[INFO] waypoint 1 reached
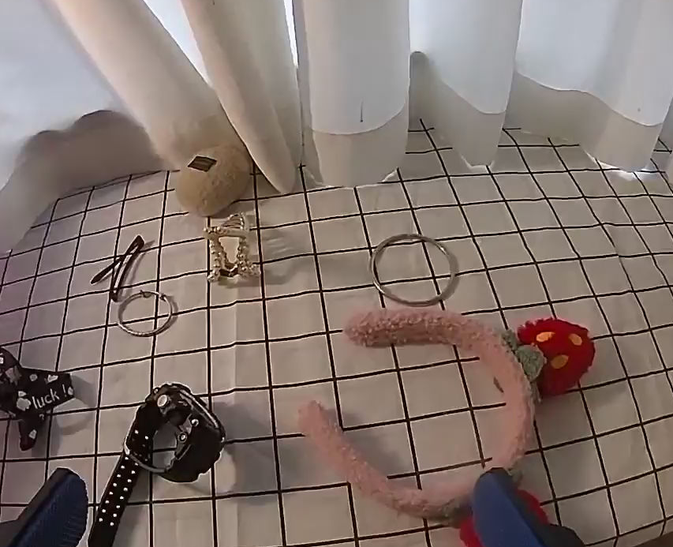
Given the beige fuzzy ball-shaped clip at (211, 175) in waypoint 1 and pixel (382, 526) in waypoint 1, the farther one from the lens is the beige fuzzy ball-shaped clip at (211, 175) in waypoint 1.
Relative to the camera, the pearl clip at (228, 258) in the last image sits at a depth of 42 cm.
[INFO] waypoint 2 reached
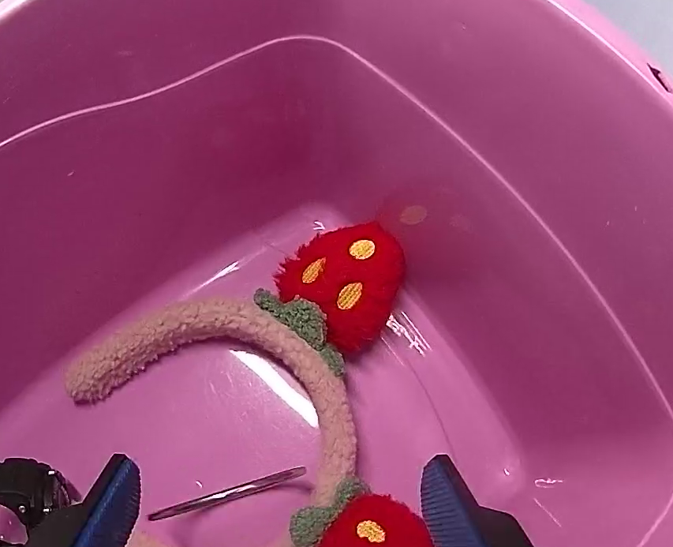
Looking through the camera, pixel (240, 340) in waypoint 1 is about 37 cm away.
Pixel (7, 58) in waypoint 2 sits 11 cm from the camera.
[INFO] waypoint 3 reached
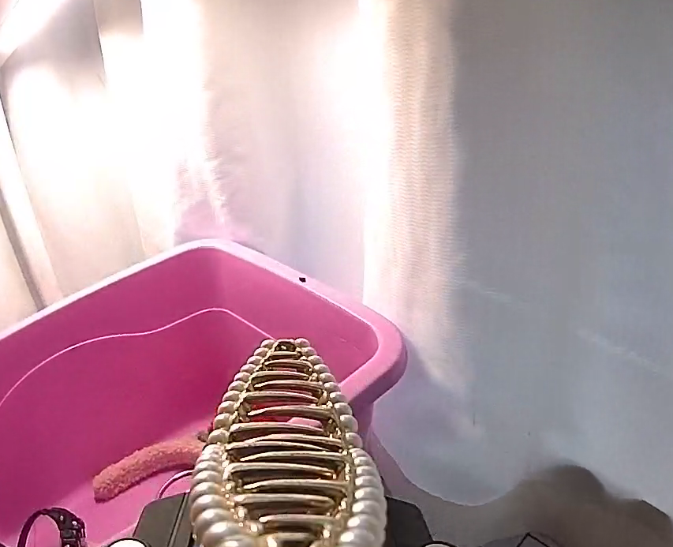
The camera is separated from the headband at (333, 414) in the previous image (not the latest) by 21 cm.
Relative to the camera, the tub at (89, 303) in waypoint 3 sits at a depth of 37 cm.
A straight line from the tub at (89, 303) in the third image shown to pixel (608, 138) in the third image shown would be 39 cm long.
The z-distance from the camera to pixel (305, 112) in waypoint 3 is 37 cm.
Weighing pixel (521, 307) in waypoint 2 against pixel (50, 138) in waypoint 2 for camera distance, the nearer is pixel (50, 138) in waypoint 2.
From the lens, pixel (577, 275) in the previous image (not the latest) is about 14 cm away.
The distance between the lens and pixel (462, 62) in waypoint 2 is 14 cm.
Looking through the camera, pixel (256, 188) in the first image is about 47 cm away.
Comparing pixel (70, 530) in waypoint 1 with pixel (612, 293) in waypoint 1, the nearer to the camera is pixel (70, 530) in waypoint 1.
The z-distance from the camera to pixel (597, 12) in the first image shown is 37 cm.
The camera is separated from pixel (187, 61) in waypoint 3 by 33 cm.
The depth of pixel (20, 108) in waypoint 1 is 40 cm.
